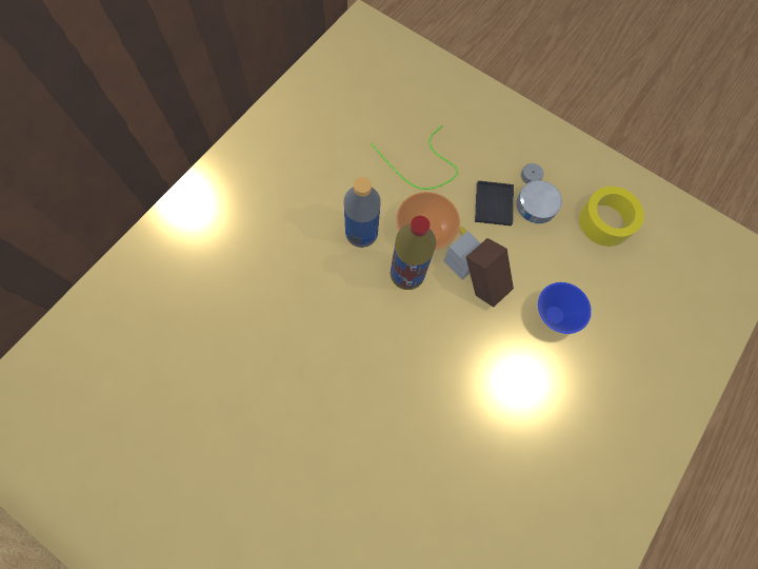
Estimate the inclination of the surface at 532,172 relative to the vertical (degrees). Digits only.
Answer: 90
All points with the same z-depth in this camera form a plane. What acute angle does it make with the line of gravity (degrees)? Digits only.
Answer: 71
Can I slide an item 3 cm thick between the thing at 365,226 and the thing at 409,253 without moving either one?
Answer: Yes.
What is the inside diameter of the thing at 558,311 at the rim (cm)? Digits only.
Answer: 9
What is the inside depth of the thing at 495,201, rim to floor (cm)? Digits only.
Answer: 1
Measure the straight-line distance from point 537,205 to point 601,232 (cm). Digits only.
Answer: 13
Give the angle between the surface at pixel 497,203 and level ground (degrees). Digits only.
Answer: 0
